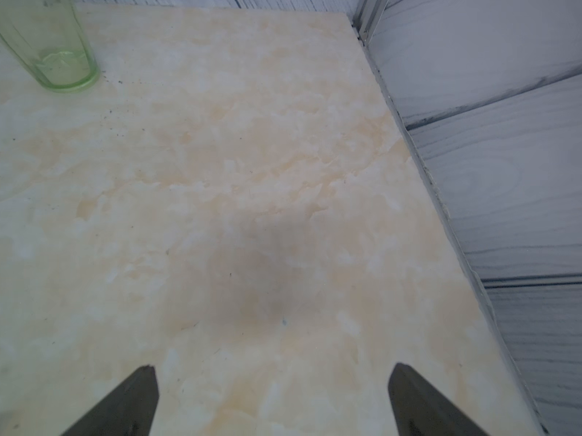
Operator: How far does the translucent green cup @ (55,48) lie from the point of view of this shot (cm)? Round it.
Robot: 21 cm
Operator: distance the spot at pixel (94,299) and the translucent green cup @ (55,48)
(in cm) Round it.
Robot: 21 cm
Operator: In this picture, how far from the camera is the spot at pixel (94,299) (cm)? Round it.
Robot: 18 cm
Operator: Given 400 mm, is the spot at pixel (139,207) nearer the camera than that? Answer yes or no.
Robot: yes
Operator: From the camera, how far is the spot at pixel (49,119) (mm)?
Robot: 232 mm
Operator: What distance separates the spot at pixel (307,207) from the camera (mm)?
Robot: 256 mm
